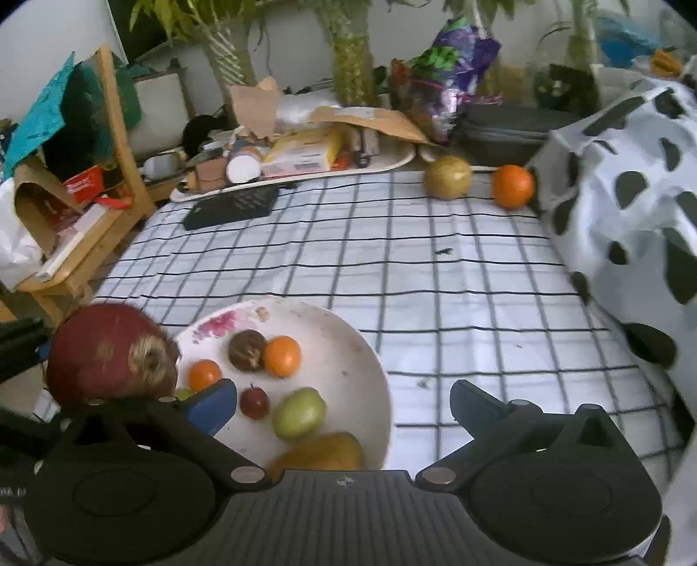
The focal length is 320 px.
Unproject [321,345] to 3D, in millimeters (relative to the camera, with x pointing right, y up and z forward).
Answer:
(-17, -32, 242)

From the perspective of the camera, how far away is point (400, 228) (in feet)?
1.124

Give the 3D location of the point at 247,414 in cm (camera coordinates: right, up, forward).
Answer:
(-6.9, -8.0, 21.8)

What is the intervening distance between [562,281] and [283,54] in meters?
1.079

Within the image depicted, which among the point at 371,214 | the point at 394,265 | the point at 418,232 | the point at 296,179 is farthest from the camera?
the point at 296,179

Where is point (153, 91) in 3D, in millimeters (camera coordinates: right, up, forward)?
(-609, 676, 742)

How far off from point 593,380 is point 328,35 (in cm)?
59.0

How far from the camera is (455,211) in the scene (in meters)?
0.346

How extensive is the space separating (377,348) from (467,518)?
0.670 feet

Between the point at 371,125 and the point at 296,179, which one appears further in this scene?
the point at 296,179

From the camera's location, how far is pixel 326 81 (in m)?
0.845

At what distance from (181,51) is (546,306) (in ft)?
4.356

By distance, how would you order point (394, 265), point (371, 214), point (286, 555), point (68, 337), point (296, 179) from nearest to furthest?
1. point (286, 555)
2. point (68, 337)
3. point (394, 265)
4. point (371, 214)
5. point (296, 179)

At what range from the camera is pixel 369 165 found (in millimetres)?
452

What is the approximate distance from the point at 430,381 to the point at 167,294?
11.99 inches

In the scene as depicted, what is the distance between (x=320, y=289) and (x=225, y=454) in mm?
246

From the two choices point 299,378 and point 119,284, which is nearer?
point 299,378

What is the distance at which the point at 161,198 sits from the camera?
2.885 ft

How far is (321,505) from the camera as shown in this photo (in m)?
0.049

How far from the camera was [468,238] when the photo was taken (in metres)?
0.311

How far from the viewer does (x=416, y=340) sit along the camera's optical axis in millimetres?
246

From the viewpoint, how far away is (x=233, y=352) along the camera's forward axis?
0.239 m

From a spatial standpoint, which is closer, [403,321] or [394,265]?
[403,321]
